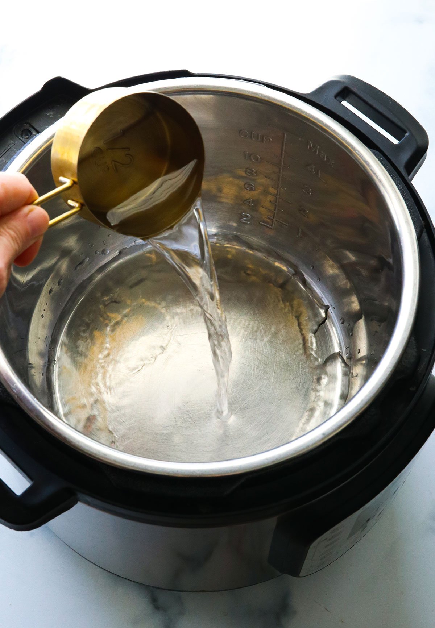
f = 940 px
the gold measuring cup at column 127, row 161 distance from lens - 47.9 cm.
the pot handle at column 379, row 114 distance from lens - 53.2 cm.
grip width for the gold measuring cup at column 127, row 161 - 7.1 cm.
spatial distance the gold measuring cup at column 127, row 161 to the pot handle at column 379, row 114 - 15.2 cm.
